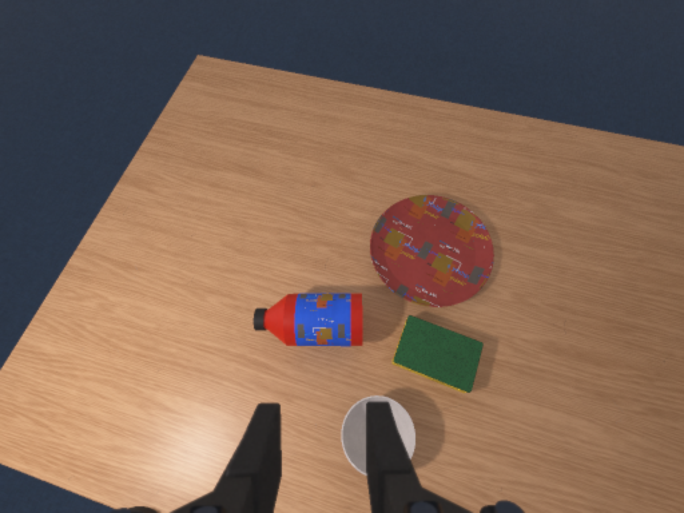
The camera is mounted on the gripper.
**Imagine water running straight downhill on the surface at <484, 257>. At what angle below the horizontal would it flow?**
about 28°

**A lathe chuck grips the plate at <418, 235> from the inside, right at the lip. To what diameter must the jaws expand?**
about 18.0 centimetres

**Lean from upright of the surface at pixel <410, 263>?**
about 90°

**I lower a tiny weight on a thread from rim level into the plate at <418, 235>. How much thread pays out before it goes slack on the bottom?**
about 1.2 centimetres

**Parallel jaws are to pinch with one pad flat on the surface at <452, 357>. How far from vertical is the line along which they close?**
about 0°

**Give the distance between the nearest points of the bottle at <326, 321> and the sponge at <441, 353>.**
about 4.4 centimetres

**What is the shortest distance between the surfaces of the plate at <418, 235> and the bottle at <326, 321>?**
about 4.2 centimetres

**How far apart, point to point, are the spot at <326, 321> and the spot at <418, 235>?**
about 21.1 centimetres

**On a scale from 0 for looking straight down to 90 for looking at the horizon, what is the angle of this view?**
about 23°

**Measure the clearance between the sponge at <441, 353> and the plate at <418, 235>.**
about 2.1 centimetres

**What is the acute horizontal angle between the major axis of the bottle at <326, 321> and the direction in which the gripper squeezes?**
about 1°

